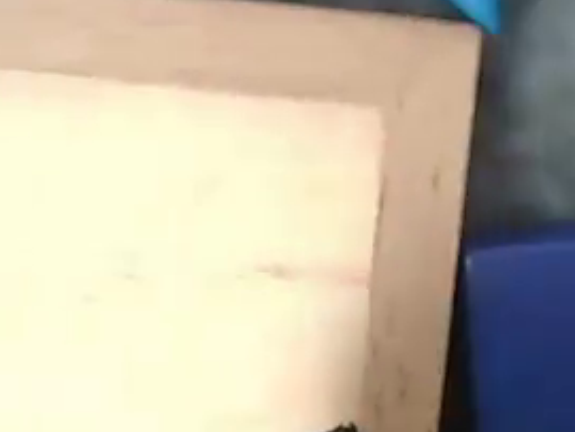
What's the range from the camera to the surface at (248, 324), in inches?
=> roughly 5.0 inches
If I'm looking through this camera, how far away is the surface at (395, 311), in inches?
=> roughly 4.5 inches
Distance of the surface at (407, 77) from the lens, in inches?
=> roughly 4.2 inches
Guess how far the surface at (192, 20) is from the lens. Use inches.
=> roughly 4.3 inches
What's the as-the-crow-flies distance from the surface at (248, 324) to the surface at (226, 184), in inches?
=> roughly 0.7 inches
How far away from the viewer does the surface at (537, 196) sit, in inches?
=> roughly 4.5 inches
Distance between the surface at (395, 311) and the surface at (407, 77) please
Use inches.
=> roughly 1.1 inches
Estimate the distance that separates the surface at (192, 20) and the surface at (407, 188). Use inches.
=> roughly 1.2 inches
